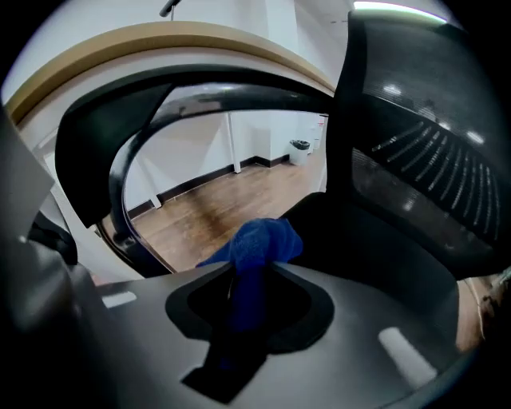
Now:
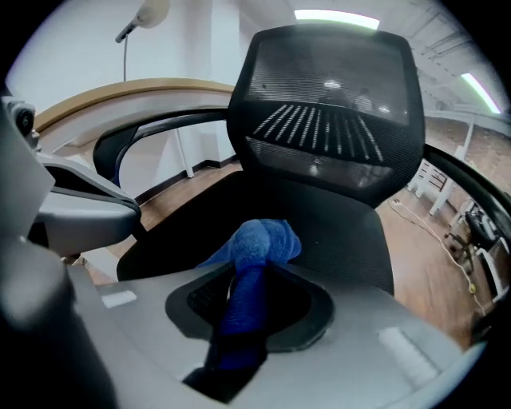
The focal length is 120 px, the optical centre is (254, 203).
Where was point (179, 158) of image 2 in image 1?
[228, 149]
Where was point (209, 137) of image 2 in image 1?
[262, 132]
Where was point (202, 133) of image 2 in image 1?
[254, 127]
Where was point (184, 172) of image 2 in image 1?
[232, 166]
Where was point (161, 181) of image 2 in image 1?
[207, 172]
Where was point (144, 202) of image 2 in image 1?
[185, 191]
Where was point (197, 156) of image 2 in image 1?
[246, 150]
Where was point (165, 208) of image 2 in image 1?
[207, 201]
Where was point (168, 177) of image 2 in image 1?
[214, 169]
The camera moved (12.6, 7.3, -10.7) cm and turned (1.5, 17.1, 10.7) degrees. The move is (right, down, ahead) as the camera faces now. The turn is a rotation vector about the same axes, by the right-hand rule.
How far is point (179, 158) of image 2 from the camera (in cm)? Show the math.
Same point in image 1: (228, 149)
Lens distortion: too large to triangulate
Depth by eye ≈ 121.0 cm
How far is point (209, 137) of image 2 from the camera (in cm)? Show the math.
Same point in image 1: (262, 132)
Lens distortion: too large to triangulate
Depth by eye ≈ 133.5 cm
